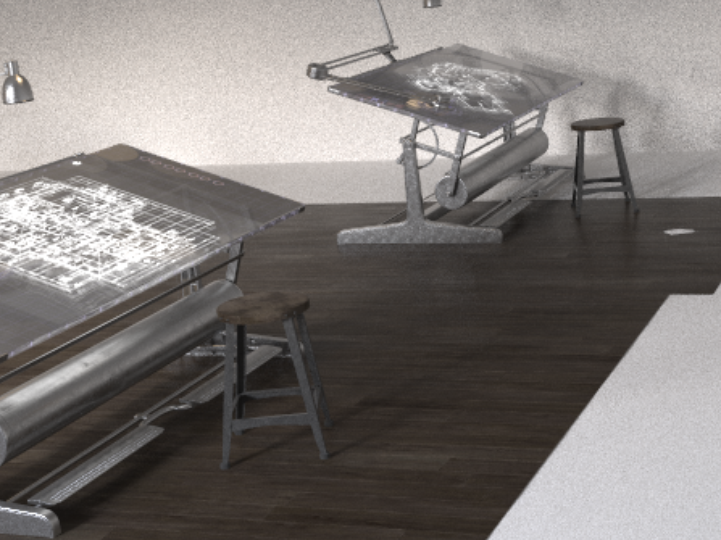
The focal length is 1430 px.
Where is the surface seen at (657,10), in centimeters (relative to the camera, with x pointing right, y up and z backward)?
(204, 179, -964)

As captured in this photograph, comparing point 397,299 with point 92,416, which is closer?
point 92,416

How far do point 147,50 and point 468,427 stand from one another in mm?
7052

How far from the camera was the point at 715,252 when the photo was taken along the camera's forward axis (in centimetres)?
700

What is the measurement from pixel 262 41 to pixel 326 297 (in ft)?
14.5

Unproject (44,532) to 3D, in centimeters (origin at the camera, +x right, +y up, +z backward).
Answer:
(-96, -80, -454)

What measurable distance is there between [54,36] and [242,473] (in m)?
7.57

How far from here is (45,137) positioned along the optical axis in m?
12.0

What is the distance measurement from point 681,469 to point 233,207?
225 cm

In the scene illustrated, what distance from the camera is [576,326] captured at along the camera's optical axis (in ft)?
19.9

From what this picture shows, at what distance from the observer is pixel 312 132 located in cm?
1097

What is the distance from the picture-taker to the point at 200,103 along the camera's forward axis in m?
11.3

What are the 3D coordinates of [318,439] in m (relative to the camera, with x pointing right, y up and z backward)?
(-0.14, -0.57, -4.90)

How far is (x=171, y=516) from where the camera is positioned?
4.58m

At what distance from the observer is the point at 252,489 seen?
4.72m

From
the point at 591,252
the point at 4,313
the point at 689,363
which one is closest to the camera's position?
the point at 4,313

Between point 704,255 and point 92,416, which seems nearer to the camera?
point 92,416

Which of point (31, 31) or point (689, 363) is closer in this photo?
point (689, 363)

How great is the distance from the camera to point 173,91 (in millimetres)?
11373

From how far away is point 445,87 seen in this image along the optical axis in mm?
8245

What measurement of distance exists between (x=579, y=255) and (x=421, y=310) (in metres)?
1.11

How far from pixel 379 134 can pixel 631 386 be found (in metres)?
5.74

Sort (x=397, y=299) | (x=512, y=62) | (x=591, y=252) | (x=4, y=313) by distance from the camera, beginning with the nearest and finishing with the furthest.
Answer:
(x=4, y=313)
(x=397, y=299)
(x=591, y=252)
(x=512, y=62)
